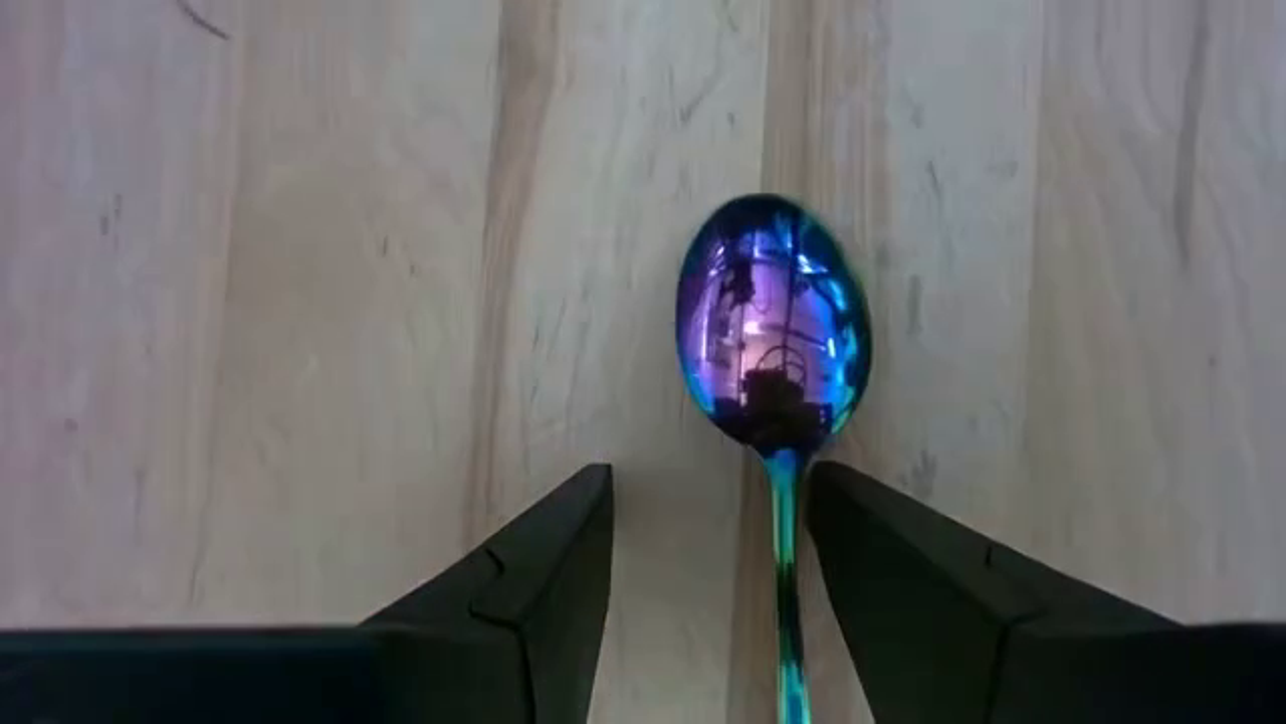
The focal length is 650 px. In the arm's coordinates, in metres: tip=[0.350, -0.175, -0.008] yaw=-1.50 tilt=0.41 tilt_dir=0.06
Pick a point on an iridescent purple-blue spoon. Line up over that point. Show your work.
Iridescent purple-blue spoon: at (774, 332)
Going straight down, the gripper lands at: (708, 482)
Offset right in the image ~ 0.008 m
Offset up in the image ~ 0.023 m
Image right, in the arm's axes = (cos(yaw), sin(yaw)) = (cos(-1.50), sin(-1.50)) = (0.071, -0.997)
Image up, in the arm's axes = (-sin(yaw), cos(yaw)) = (0.997, 0.071)
Move = offset right * image right + offset up * image up = 0.008 * (0.071, -0.997) + 0.023 * (0.997, 0.071) = (0.023, -0.006) m
New position = tip + move = (0.350, -0.175) + (0.023, -0.006) = (0.373, -0.181) m
Length of the move = sqrt(0.023**2 + (-0.006)**2) = 0.024 m
Already lined up (within 0.02 m)? 0.024 >= 0.02, so no
